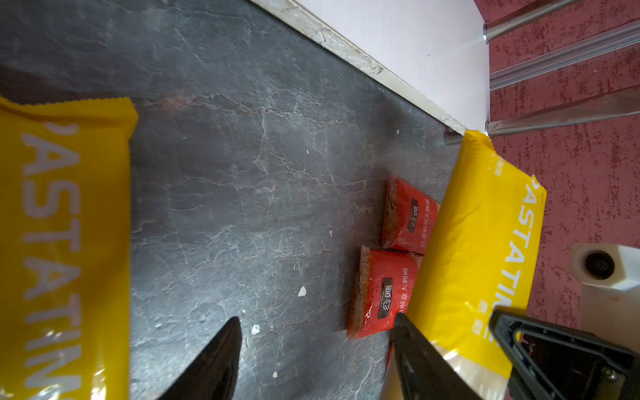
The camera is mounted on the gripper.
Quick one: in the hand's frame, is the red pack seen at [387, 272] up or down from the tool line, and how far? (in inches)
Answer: down by 3.6
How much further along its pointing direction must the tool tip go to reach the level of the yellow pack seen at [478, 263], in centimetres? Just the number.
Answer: 6.0
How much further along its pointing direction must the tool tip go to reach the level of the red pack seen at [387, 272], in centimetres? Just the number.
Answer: 12.4
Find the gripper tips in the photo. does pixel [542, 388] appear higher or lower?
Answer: lower
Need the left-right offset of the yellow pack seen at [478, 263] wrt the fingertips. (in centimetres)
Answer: right by 11.5
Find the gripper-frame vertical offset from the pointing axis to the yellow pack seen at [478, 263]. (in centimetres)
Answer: down by 2.1
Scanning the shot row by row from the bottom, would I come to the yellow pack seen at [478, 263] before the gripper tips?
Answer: no
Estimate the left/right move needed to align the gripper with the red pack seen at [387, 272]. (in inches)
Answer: right by 3.1
